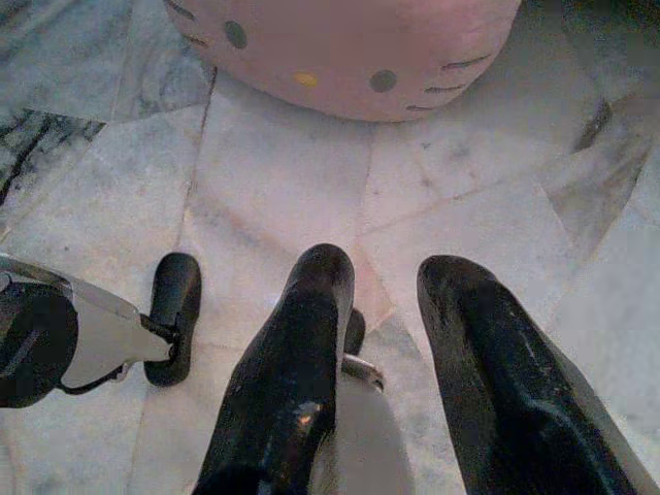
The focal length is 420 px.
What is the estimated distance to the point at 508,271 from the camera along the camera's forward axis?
2.090 ft

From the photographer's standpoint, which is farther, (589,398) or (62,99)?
(62,99)

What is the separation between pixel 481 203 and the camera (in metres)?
0.644

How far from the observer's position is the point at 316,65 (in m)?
0.500

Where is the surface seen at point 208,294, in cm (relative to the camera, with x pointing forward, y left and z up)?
(63.2, 18.3, -7.8)

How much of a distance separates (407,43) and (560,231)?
15.31 inches

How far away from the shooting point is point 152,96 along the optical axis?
654 millimetres

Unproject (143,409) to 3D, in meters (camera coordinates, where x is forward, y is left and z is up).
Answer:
(0.615, 0.275, -0.247)

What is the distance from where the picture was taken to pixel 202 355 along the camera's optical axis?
624 millimetres

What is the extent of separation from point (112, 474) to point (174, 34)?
677mm

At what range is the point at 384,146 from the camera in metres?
0.647

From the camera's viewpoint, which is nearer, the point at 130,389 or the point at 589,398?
the point at 589,398

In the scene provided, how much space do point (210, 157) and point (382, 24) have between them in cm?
33.6

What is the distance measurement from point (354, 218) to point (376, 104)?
0.558 ft

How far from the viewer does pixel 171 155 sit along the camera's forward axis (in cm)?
64.6

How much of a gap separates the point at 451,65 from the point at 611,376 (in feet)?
1.701

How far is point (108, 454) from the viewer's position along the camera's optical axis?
1.999 feet

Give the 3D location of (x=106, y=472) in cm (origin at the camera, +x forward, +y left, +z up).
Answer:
(60.7, 32.6, -33.5)

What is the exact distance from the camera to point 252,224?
0.639 metres

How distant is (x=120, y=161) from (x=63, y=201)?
0.106 meters
